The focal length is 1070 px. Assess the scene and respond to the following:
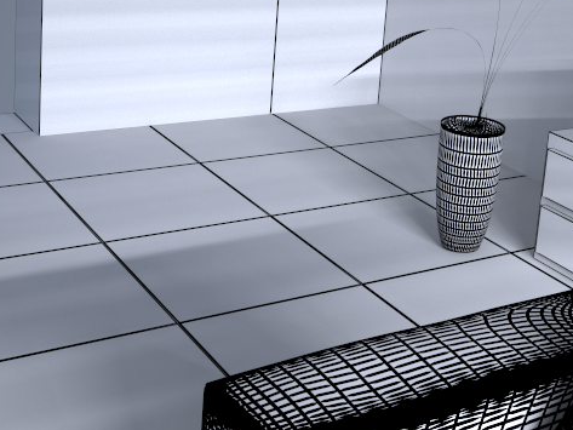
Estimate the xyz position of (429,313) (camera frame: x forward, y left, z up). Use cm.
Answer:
(321, -42, -29)

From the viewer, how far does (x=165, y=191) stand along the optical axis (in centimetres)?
403

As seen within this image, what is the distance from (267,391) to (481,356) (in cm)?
37

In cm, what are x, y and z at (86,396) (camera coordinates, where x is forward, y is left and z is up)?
(273, 47, -42)

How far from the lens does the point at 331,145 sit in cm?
464

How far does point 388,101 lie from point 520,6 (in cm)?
110

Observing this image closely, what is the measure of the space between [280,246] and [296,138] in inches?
46.5

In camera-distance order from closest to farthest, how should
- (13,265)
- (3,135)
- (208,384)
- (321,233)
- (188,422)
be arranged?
(208,384) < (188,422) < (13,265) < (321,233) < (3,135)

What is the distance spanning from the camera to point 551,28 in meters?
4.14

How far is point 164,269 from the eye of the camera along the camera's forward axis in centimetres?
341

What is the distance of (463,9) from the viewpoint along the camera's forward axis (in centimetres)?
462

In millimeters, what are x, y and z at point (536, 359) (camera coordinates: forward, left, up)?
(1833, -422, -244)

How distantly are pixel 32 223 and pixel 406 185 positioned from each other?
1.41m

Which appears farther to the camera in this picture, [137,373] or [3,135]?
[3,135]

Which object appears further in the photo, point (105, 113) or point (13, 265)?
point (105, 113)

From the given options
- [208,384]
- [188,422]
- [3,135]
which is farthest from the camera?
[3,135]

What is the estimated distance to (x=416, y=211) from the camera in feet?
13.0

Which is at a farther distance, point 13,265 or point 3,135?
point 3,135

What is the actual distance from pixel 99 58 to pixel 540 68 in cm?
184

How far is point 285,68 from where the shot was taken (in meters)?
4.99

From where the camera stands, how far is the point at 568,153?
133 inches

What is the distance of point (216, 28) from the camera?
4.75m

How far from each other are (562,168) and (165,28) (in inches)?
78.4
